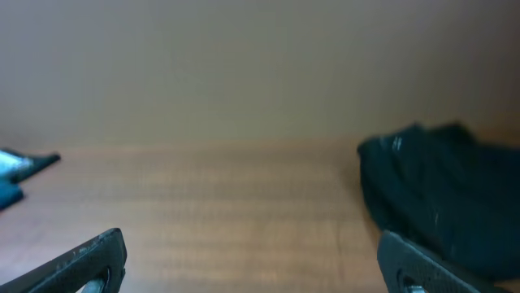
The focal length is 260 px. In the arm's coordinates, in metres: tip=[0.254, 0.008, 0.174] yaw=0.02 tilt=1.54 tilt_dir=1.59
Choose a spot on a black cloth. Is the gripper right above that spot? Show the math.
Black cloth: pixel (441, 178)
Going straight down, the gripper lands: below the image
Gap right in the image ≈ 0.224 m
Gap up in the image ≈ 0.213 m
Image right, in the arm's axes = (cos(yaw), sin(yaw)) = (cos(0.02), sin(0.02)) = (1.000, 0.020)
Image up, in the arm's axes = (-sin(yaw), cos(yaw)) = (-0.020, 1.000)
Move = gap right * image right + gap up * image up = 0.224 * (1.000, 0.020) + 0.213 * (-0.020, 1.000) = (0.220, 0.217) m
Target = tip + move = (0.254, 0.008) + (0.220, 0.217) = (0.474, 0.225) m
Length of the move = sqrt(0.220^2 + 0.217^2) = 0.309 m
Lined up (within 0.02 m)? 0.309 >= 0.02, so no
